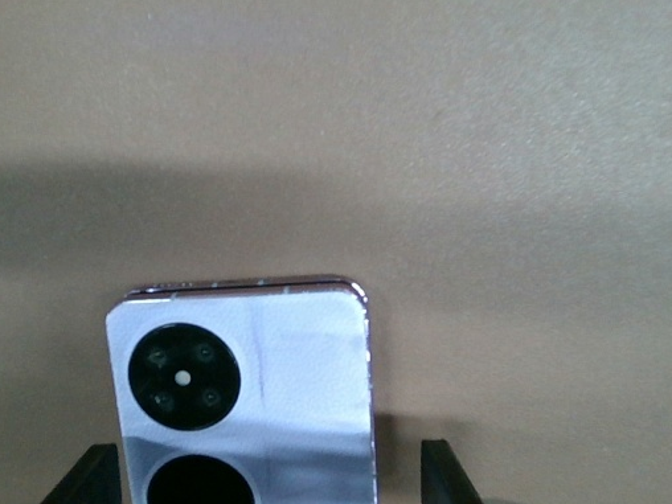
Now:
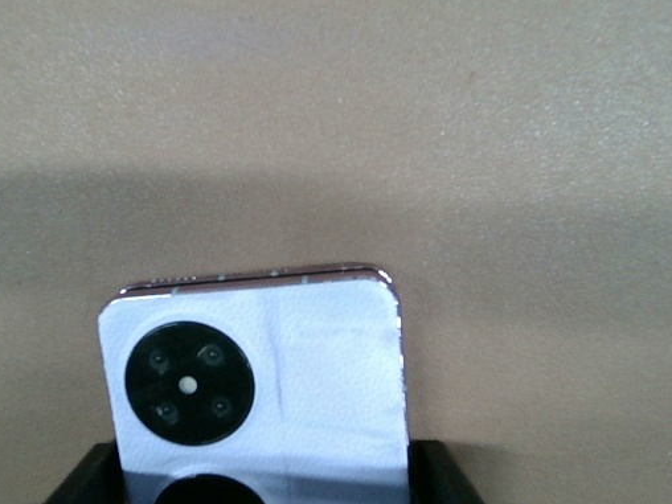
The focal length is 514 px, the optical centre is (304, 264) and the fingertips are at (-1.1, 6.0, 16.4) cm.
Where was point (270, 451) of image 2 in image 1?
[252, 437]
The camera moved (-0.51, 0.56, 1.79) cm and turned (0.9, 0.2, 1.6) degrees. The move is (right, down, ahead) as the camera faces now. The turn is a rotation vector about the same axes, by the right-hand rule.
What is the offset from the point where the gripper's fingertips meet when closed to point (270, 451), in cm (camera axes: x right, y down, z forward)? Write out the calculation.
Same point in image 1: (252, 437)
Lens distortion: small
With the camera's turn undone = (252, 437) rotated by (-0.9, -0.2, -1.6) degrees = (255, 448)
Shift in x = 255 - 270 = -15 px
Pixels from centre = 255 - 304 = -49 px
Depth = (focal length * move right - pixels from centre * move ahead) / shift = (514 * (-0.51) - (-49) * 1.79) / (-15) = (-262.14 - (-87.71)) / (-15) = -174.43 / (-15) = 11.6 cm
Right of the camera = (x - centre x) * depth / focal length = (270 - 304) * 11.6 / 514 = -0.8 cm
Down from the camera = (y - centre y) * depth / focal length = (451 - 264) * 11.6 / 514 = 4.2 cm
From the fingertips = (right, down, depth) - fingertips = (-0.8, 4.2, 11.6) - (-1.1, 6.0, 16.4) = (0.3, -1.8, -4.8) cm
Between the fingers? no
